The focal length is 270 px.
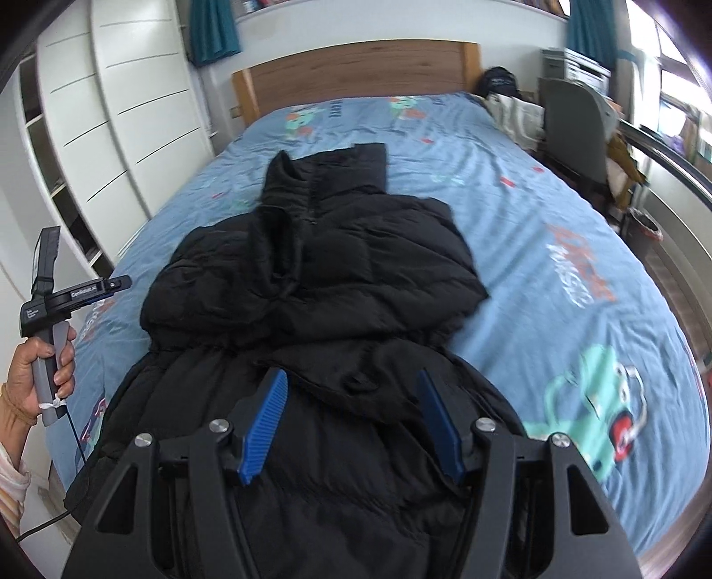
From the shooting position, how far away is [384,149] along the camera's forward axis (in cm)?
55.5

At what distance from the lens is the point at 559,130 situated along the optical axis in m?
0.833

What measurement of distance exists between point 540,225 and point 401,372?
1.463ft

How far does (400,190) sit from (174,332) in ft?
1.778

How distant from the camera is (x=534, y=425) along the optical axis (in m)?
0.219

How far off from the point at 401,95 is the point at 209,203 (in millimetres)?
1317

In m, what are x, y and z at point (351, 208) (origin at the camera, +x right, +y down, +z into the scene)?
(-0.001, -0.156, 0.447)

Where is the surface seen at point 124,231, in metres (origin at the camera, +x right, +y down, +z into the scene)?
(-1.073, -0.325, 0.925)

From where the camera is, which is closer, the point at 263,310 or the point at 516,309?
the point at 263,310

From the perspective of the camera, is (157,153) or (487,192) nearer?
(487,192)

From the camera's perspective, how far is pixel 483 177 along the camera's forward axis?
604 millimetres

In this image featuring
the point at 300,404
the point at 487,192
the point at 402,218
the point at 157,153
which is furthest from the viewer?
the point at 157,153

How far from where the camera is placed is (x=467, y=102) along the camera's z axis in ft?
3.643

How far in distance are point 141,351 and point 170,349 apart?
0.144m

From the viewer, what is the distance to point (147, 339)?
39.5cm

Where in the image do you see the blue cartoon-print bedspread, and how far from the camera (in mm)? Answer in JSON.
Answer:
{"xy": [556, 250], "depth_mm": 386}

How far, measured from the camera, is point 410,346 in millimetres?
253

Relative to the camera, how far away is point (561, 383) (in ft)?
0.786
